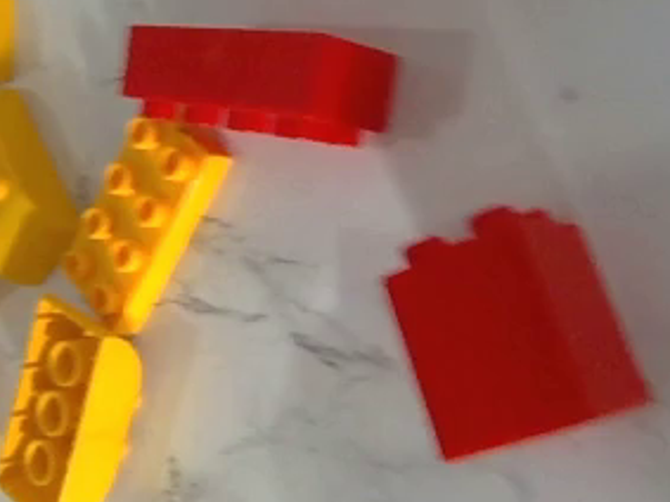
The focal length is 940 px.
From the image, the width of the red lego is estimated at 4.1 cm.
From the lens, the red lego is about 16.9 cm away.
